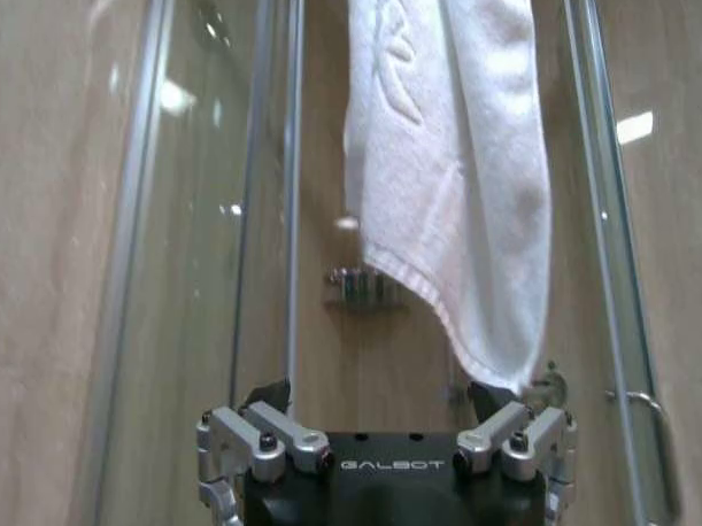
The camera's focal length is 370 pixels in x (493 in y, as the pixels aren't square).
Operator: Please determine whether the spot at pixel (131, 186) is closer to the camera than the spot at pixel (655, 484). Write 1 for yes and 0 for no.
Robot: 0
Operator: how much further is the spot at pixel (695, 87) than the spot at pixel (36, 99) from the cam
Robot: 23.7 centimeters.
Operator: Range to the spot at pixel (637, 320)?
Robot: 58.8 centimeters.
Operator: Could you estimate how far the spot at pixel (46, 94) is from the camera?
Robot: 68.0 centimeters.
